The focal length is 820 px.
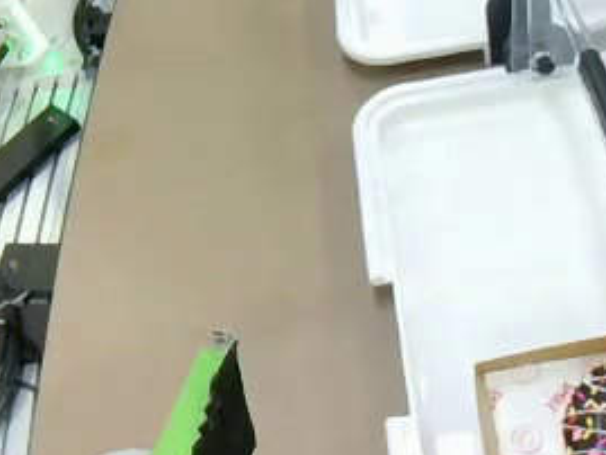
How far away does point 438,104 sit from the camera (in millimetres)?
630

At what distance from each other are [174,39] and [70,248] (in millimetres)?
250

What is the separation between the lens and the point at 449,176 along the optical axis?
0.600m

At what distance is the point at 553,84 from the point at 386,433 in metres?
0.311

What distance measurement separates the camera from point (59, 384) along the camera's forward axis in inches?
22.78

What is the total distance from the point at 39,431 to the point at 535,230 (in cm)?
38.2

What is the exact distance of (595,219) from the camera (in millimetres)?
550

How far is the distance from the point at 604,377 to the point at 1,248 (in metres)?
0.672

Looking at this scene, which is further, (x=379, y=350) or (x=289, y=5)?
(x=289, y=5)

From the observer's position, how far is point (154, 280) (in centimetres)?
61.6

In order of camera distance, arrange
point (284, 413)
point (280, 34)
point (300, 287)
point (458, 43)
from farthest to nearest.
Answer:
1. point (280, 34)
2. point (458, 43)
3. point (300, 287)
4. point (284, 413)

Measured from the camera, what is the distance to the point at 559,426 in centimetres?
46.2

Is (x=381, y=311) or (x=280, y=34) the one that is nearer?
(x=381, y=311)

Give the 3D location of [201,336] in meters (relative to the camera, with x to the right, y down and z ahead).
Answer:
(-0.073, 0.078, 0.576)

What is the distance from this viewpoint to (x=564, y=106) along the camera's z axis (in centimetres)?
61.5

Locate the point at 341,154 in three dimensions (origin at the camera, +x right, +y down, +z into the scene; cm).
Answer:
(3.0, -5.8, 64.8)

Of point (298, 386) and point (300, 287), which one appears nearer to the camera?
point (298, 386)

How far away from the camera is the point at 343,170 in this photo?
637 millimetres

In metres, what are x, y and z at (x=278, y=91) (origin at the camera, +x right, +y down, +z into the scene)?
(-0.023, -0.118, 0.708)

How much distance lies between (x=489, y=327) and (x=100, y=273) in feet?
0.995

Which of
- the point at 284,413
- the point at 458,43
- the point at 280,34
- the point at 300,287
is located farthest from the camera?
the point at 280,34

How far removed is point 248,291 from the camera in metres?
0.589

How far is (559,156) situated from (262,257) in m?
0.235
